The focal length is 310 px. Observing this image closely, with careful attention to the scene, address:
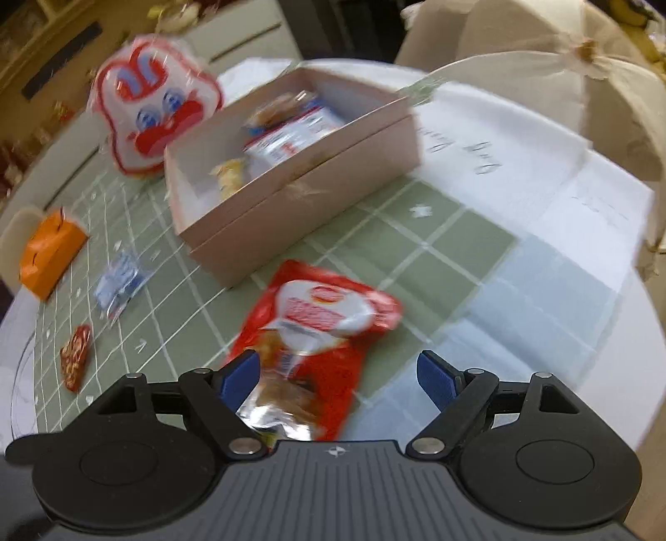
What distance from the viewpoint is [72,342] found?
0.847 feet

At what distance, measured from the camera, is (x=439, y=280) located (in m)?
0.189

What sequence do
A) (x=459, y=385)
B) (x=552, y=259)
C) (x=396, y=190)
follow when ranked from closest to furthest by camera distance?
(x=459, y=385)
(x=552, y=259)
(x=396, y=190)

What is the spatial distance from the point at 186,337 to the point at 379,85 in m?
0.258

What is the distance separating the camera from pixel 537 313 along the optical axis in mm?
158

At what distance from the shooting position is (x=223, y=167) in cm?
30.0

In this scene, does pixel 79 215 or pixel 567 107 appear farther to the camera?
pixel 79 215

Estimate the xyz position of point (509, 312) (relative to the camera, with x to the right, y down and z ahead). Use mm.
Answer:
(103, 19, 164)

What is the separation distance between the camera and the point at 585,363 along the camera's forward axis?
0.133m

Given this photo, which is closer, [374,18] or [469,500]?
[469,500]

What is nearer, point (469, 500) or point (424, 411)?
point (469, 500)

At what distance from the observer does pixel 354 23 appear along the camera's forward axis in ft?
5.388

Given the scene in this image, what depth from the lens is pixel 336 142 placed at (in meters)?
0.199

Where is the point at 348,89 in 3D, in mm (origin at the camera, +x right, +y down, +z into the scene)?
(11, -186, 262)

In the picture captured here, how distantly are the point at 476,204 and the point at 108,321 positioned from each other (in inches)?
14.68

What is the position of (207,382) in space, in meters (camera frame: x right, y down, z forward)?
(-0.038, 0.030, 0.082)

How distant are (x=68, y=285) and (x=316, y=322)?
0.472m

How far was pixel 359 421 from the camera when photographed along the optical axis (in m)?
0.160

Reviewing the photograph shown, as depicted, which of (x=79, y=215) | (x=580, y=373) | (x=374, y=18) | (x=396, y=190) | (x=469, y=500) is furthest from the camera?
(x=374, y=18)

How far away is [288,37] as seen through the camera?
1103 mm

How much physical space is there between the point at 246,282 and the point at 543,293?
21.1cm

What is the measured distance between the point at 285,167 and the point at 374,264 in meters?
0.088

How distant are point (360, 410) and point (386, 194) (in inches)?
6.34
